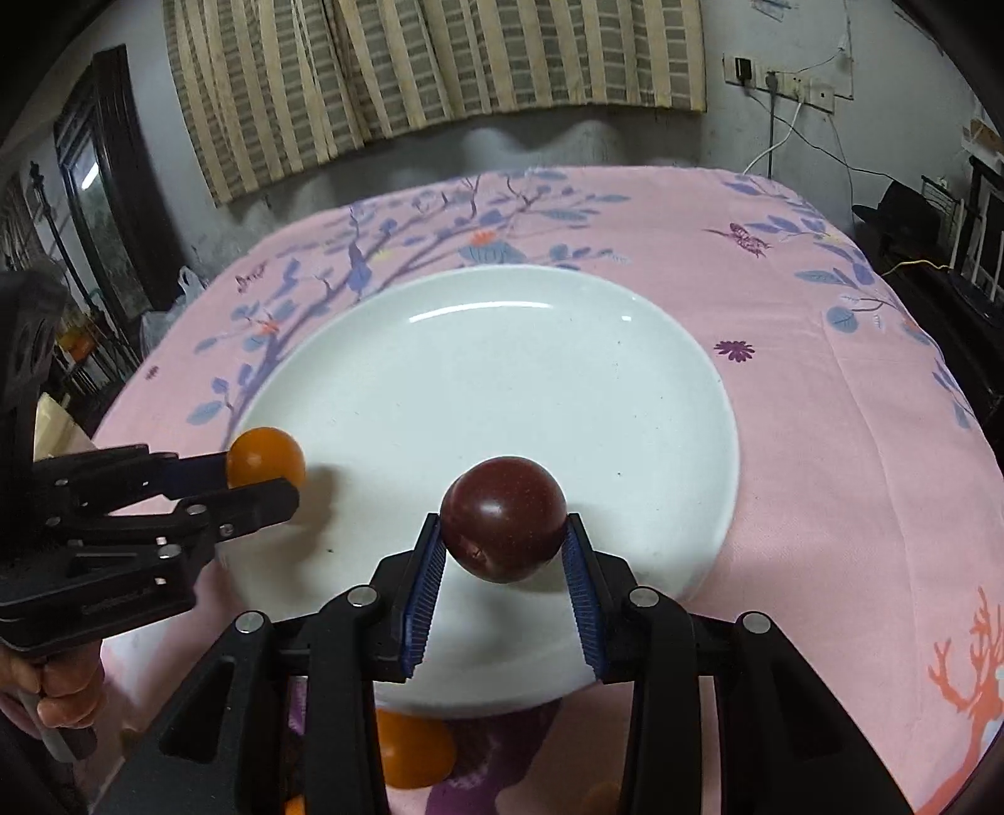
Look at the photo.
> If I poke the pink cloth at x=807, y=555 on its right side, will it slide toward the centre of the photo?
yes
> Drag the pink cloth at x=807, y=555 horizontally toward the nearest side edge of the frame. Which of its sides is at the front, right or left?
right
